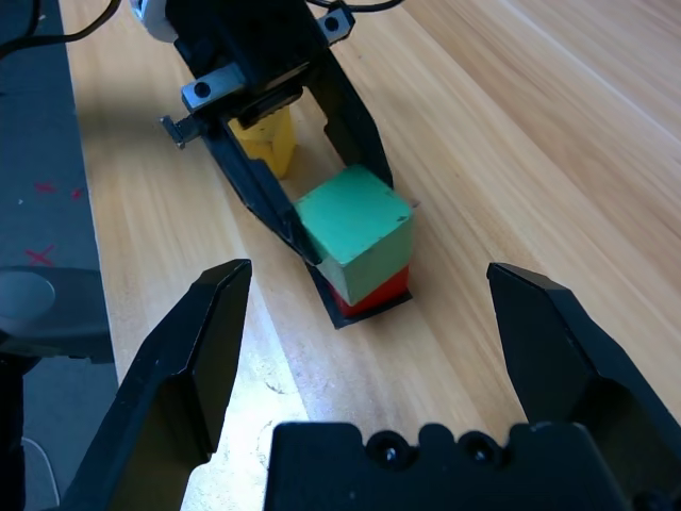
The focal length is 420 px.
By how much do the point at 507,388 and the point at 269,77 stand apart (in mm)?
188

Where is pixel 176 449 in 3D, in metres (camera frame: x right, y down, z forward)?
(-0.030, 0.037, 0.080)

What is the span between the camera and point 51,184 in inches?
49.24

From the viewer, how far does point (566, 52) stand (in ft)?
1.14

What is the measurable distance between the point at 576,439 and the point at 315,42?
170mm

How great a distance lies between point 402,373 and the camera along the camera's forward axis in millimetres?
224

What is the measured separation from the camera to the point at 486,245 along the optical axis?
262 mm

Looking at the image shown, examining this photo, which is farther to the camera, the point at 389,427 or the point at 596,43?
the point at 596,43

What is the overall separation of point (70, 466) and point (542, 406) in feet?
3.44

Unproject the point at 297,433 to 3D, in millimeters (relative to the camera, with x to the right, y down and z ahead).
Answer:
(-6, 27, 63)

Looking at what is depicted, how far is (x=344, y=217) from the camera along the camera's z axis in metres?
0.19

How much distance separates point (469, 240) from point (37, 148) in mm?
1536

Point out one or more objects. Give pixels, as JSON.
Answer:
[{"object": "red block", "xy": [382, 289]}]

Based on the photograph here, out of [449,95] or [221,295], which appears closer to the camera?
[221,295]

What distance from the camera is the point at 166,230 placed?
11.16 inches

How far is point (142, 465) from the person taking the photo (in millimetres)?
67

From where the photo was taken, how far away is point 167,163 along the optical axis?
0.32 m

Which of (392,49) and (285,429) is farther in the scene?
(392,49)
